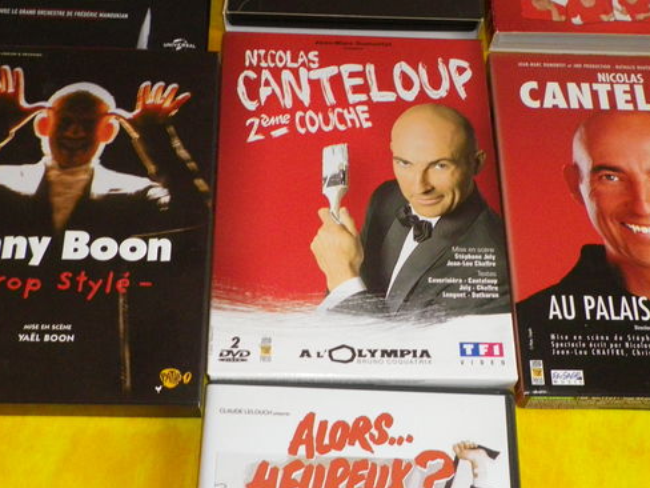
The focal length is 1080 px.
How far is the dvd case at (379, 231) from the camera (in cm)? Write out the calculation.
Edge pixels: (366, 36), (366, 384)
True size ≈ 16.9 cm
Size in the image = 384 − 36 = 348 px
Depth = focal length × true size / size in the image = 1080 × 16.9 / 348 = 52.4 cm
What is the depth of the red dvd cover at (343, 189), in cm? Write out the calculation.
Edge pixels: (366, 36), (366, 384)
True size ≈ 16.9 cm
Size in the image = 384 − 36 = 348 px
Depth = focal length × true size / size in the image = 1080 × 16.9 / 348 = 52.4 cm
